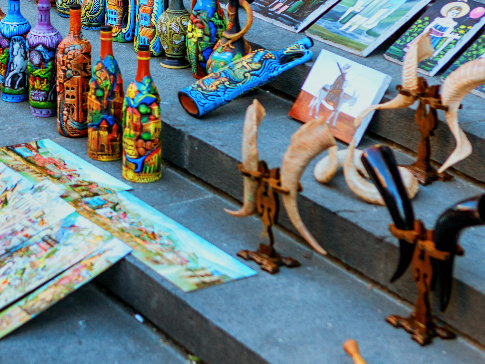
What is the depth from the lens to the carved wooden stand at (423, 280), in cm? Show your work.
Edges: (415, 219), (424, 344)
Real span across the view: about 28.1 cm
Span in pixels = sqrt((424 - 415)^2 + (344 - 219)^2) = 125 px
Focal length: about 960 px
Distance from the camera = focal length * real span / span in pixels = 960 * 28.1 / 125 = 215.8 cm
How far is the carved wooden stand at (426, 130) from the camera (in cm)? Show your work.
Edges: (419, 76), (431, 181)
Real span across the view: about 28.7 cm
Span in pixels = sqrt((431 - 419)^2 + (181 - 76)^2) = 106 px
Distance from the camera = focal length * real span / span in pixels = 960 * 28.7 / 106 = 259.9 cm
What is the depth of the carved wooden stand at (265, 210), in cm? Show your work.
Edges: (259, 161), (282, 265)
Real span across the view: about 27.2 cm
Span in pixels = sqrt((282 - 259)^2 + (265 - 161)^2) = 107 px
Distance from the camera = focal length * real span / span in pixels = 960 * 27.2 / 107 = 244.0 cm
